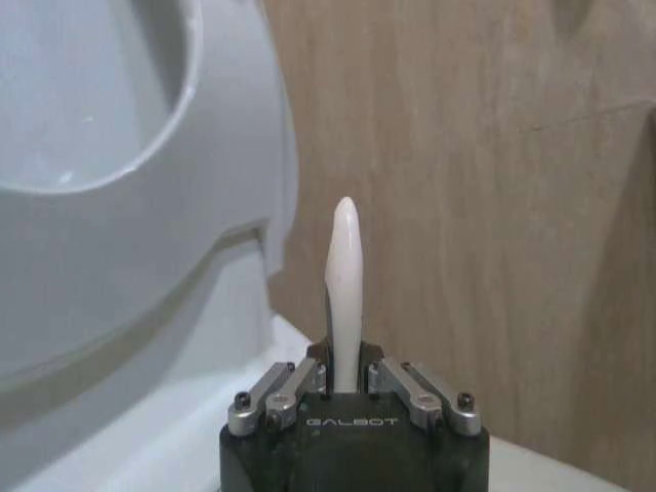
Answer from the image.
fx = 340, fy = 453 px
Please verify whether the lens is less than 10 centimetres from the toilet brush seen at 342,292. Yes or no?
no

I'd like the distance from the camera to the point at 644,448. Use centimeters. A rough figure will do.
43 centimetres

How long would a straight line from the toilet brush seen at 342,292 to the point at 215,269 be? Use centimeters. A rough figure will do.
12 centimetres

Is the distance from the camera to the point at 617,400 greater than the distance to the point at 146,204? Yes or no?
yes

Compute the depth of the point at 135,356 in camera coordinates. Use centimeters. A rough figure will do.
21 centimetres

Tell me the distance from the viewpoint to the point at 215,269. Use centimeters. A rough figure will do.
26 centimetres

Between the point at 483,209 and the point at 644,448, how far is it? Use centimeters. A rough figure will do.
31 centimetres

